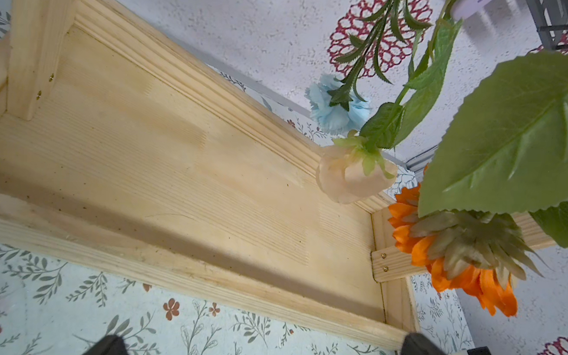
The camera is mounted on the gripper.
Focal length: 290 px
the point at 336,304 z distance from camera - 15.9 inches.
the point at 321,279 observed depth - 16.0 inches.
d(the point at 490,182, the point at 256,29) - 15.6 inches.
the point at 554,162 depth (from camera) - 5.4 inches.
depth at the point at 490,182 - 5.9 inches.
nearest to cam (the point at 256,29|the point at 50,97) - The point at 50,97.
